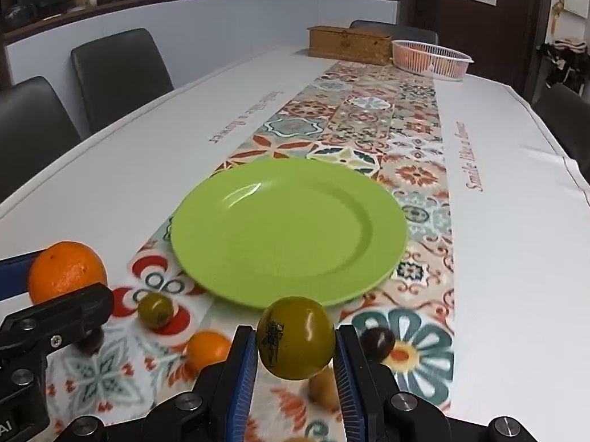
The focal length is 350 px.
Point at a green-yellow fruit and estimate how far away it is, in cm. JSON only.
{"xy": [295, 333], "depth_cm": 10.8}
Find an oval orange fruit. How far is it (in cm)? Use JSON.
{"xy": [66, 266], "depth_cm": 12.9}
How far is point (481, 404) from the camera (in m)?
0.205
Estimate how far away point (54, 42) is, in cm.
77.2
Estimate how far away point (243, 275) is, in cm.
28.8
